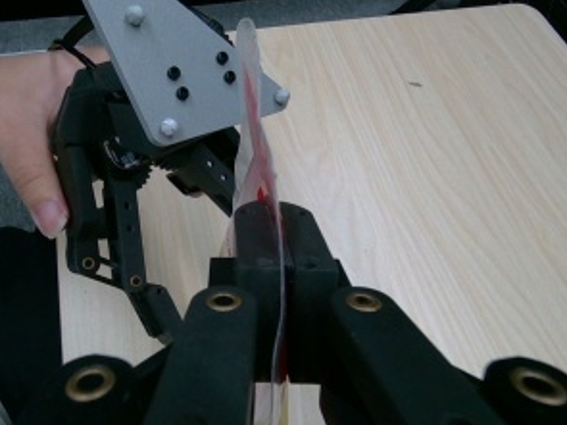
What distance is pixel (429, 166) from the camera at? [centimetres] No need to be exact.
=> Somewhere near 42 centimetres.
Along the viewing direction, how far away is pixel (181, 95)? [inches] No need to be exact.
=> 6 inches from the camera.
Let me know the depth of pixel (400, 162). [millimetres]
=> Depth: 415 millimetres.
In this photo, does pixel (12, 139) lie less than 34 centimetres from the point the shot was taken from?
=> yes
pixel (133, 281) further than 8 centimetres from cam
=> yes
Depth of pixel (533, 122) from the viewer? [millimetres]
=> About 469 millimetres.
